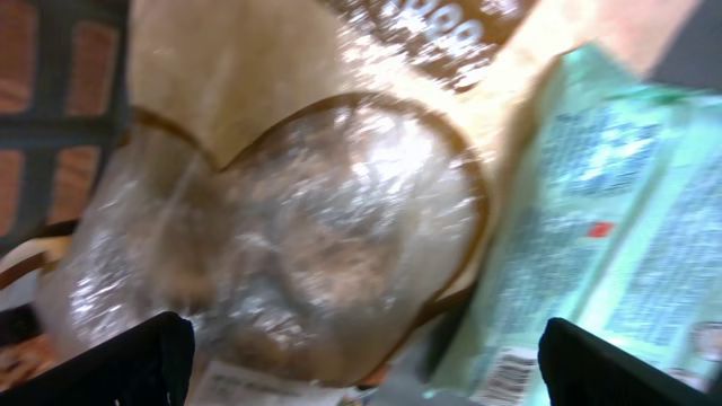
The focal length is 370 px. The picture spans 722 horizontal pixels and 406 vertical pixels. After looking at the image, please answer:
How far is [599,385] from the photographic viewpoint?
7.4 centimetres

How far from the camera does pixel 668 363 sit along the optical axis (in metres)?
0.130

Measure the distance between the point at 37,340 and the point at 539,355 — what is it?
0.140m

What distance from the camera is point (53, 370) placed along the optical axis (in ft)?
0.207

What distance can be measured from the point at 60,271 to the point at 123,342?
0.047 metres

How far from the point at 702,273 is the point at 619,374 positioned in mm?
87

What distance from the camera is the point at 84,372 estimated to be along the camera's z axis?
63 mm

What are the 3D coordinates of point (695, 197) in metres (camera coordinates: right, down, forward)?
(0.107, -0.002, 0.116)

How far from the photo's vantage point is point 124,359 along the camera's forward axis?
7.3 centimetres

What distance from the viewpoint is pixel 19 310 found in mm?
102

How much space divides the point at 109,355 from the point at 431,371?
0.116m

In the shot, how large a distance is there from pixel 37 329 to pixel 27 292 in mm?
11

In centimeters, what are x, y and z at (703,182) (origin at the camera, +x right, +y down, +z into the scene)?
(10.8, -0.7, 11.5)

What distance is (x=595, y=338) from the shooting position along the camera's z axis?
0.259 ft

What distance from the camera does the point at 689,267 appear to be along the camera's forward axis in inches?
4.80

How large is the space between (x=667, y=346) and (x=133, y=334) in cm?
16.7

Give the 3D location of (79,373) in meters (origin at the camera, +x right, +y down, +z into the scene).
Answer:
(-0.048, 0.029, 0.062)

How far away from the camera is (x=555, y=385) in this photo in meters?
0.088
